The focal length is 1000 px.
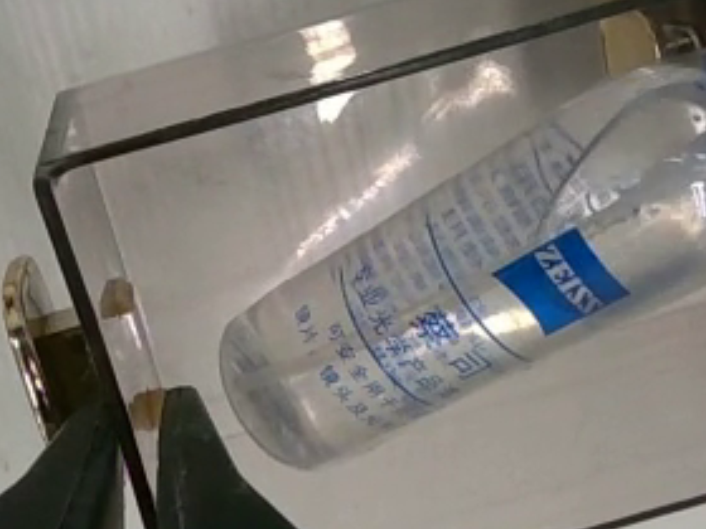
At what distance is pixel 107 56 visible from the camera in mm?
250

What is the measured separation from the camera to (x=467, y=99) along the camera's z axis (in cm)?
27.7

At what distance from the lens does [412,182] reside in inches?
11.01

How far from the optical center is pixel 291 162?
0.890 feet

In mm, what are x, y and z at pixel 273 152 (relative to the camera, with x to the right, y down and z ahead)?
(-22, -30, 270)

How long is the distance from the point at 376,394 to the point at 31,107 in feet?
0.45

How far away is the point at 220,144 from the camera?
26.6 centimetres

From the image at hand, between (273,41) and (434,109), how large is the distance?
50 mm

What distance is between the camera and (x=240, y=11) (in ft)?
0.84

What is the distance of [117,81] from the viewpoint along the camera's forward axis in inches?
9.76

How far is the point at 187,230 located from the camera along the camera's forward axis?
270 mm

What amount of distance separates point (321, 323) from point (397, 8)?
0.378 ft

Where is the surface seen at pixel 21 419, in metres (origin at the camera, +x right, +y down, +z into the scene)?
(-0.095, 0.045, 0.276)

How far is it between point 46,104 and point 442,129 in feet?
0.35

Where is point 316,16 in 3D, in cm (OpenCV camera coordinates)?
(-1.0, -6.4, 26.1)

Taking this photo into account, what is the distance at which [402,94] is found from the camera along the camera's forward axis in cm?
27.3
